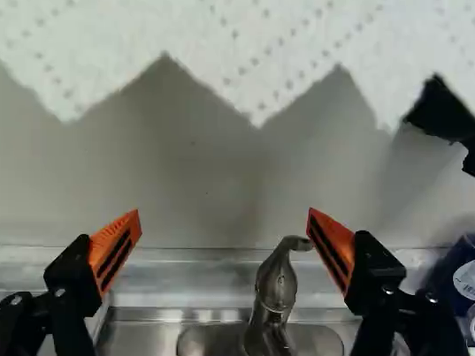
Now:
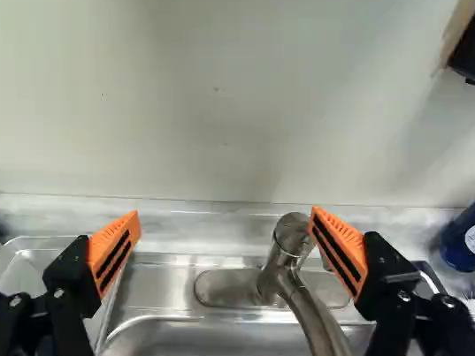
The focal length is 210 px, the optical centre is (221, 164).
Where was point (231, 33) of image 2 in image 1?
[205, 99]
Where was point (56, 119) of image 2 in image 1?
[42, 173]
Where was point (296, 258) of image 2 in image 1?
[280, 313]
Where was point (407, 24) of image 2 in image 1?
[359, 89]
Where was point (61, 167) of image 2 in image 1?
[44, 218]
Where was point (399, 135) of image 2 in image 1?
[370, 182]
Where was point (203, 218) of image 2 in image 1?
[187, 268]
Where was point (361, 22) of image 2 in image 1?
[318, 89]
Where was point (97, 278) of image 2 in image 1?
on the gripper
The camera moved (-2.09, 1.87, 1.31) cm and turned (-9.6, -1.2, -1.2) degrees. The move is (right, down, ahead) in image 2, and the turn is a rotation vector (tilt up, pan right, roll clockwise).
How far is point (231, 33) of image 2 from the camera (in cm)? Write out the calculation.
Same point in image 1: (205, 99)
Lens distortion: small
With the camera's turn undone = (205, 99) rotated by (9.6, 1.2, 1.2) degrees = (210, 58)
Shift in y = 58 - 33 = 25 px
Pixels from centre = 58 - 164 = -106 px
Depth = (focal length · move down - pixels from centre · move ahead) / shift = (210 · 1.87 - (-106) · 1.31) / 25 = (392.7 - (-138.86)) / 25 = 531.56 / 25 = 21.3 cm
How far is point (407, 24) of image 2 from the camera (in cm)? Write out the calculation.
Same point in image 1: (359, 89)
Lens distortion: too large to triangulate
Depth ≈ 19.6 cm
